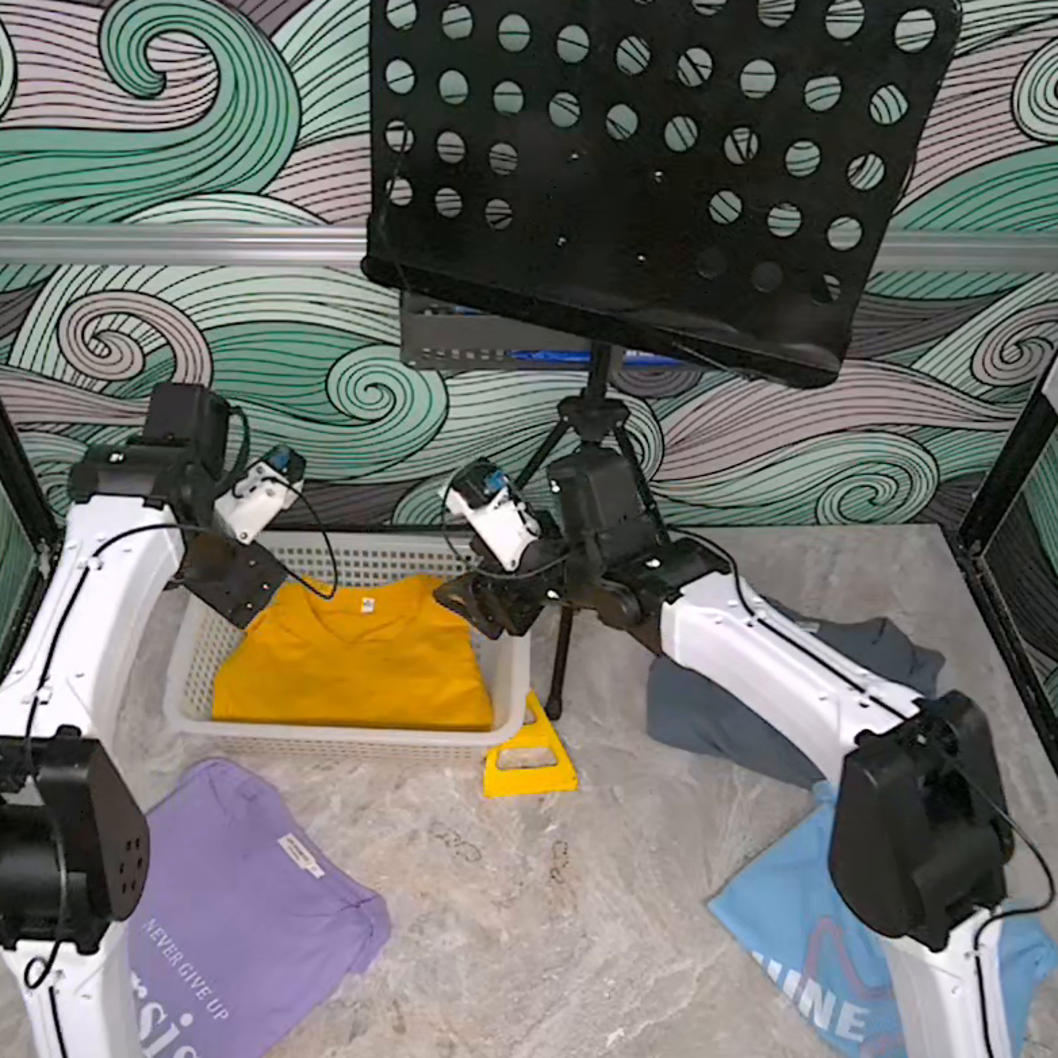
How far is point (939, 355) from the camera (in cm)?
109.4
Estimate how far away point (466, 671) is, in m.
1.06
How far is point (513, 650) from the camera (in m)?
0.99
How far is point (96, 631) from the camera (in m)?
0.56
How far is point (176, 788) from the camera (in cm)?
99.8
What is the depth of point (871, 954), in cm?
87.8
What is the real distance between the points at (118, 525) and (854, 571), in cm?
90.7
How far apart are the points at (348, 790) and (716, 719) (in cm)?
39.0
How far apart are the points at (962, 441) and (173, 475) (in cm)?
95.8
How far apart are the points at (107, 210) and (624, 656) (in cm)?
71.1
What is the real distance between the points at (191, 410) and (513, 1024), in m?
0.58
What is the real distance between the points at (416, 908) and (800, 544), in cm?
66.7
